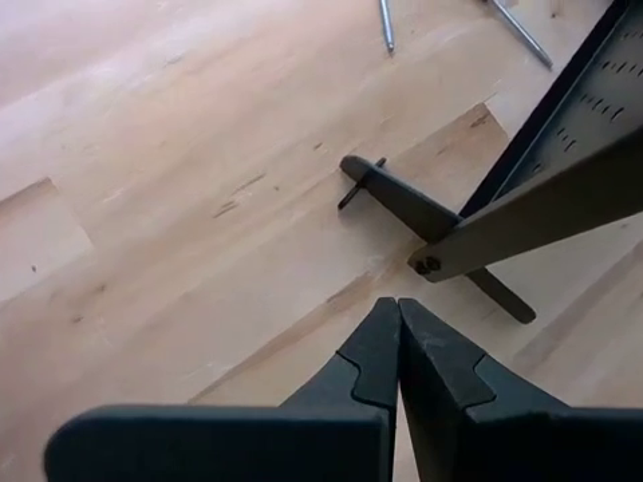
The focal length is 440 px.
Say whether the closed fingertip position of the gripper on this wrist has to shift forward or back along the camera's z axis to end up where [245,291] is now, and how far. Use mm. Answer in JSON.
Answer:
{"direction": "forward", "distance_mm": 121}

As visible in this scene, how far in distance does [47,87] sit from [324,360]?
205 mm

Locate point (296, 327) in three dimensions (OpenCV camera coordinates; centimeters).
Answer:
(-1.2, 4.5, 22.7)

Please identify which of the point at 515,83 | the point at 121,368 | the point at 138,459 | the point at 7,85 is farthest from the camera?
the point at 515,83

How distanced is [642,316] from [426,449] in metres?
0.25

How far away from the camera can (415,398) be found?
3.23 inches

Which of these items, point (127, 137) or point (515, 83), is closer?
point (127, 137)

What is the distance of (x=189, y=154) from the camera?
0.791 ft

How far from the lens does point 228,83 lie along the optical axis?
25.3 cm

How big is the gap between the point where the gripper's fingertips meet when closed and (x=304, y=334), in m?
0.12

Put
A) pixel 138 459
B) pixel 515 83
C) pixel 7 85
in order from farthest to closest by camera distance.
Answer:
pixel 515 83 → pixel 7 85 → pixel 138 459

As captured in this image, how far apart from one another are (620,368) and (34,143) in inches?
13.65

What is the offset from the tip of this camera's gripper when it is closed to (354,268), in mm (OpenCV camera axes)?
(-2, -5, 129)

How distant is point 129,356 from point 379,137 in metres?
0.18

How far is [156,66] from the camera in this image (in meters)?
0.25

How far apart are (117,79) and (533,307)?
0.874 feet

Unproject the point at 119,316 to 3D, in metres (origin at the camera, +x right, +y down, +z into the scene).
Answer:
(-0.097, 0.037, 0.220)

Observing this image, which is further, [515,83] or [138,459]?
[515,83]

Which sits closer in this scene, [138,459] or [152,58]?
[138,459]

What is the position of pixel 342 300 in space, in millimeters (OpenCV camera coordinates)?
(12, 32, 232)

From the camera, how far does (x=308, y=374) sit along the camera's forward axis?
223 millimetres

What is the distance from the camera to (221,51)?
10.09 inches

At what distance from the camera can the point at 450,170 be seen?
0.26 meters

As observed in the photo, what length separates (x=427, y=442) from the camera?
0.07 m

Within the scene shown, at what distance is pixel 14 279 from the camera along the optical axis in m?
0.22

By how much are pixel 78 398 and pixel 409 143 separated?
21.6 cm

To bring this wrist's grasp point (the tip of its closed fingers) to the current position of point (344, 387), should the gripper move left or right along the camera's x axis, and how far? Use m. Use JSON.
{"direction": "left", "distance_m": 0.017}
